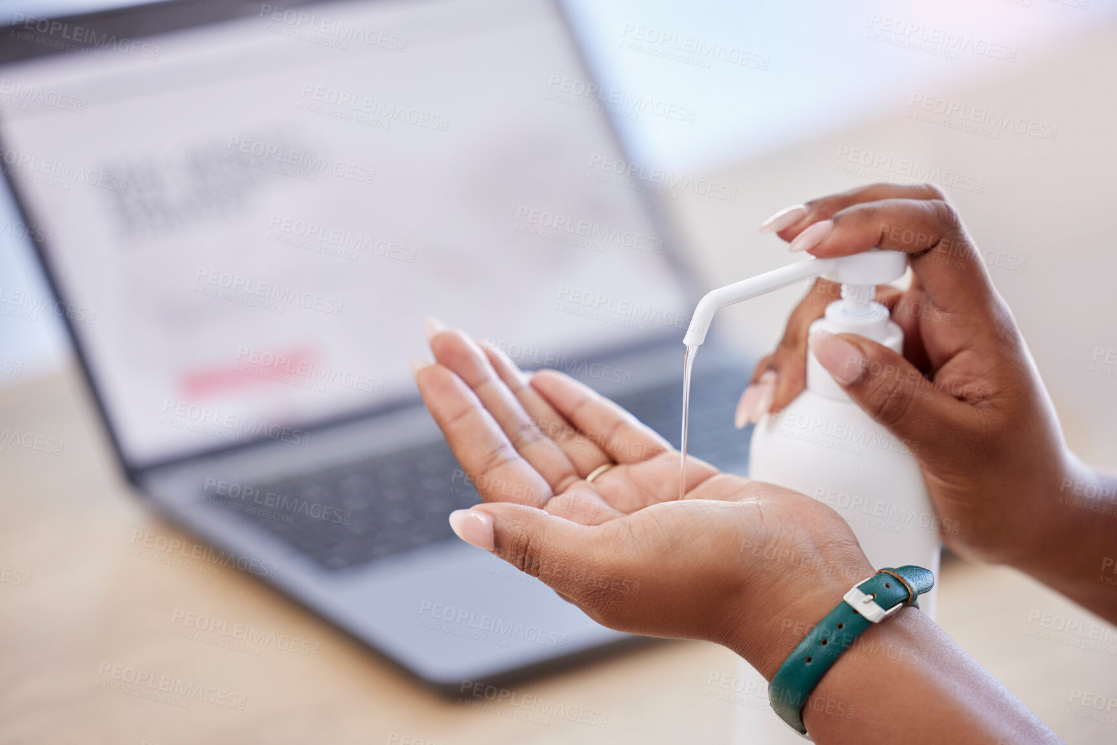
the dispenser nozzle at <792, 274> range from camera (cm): 36.2
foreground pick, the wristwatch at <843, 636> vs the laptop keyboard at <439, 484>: wristwatch
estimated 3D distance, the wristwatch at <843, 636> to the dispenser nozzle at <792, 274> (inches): 4.5
